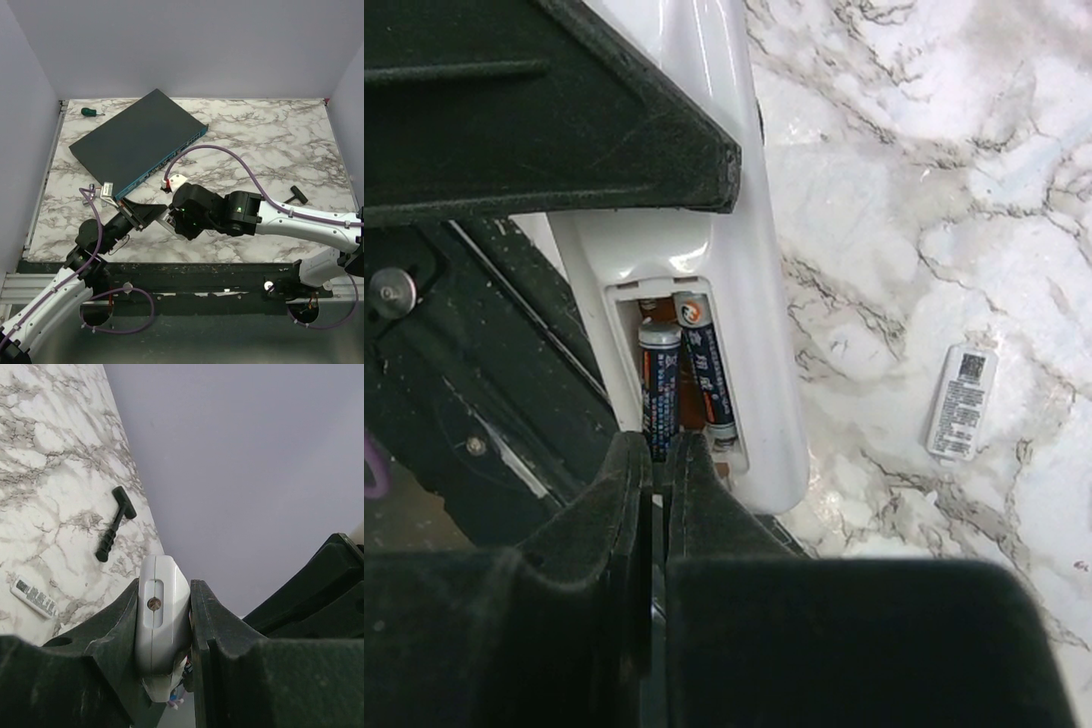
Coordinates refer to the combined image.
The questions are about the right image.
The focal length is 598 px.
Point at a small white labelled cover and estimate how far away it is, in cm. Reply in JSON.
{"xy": [960, 398], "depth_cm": 29.9}
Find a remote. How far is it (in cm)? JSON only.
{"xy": [755, 364], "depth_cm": 13.5}
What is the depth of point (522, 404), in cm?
34.6
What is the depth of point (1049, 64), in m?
0.272
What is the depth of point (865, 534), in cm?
32.3
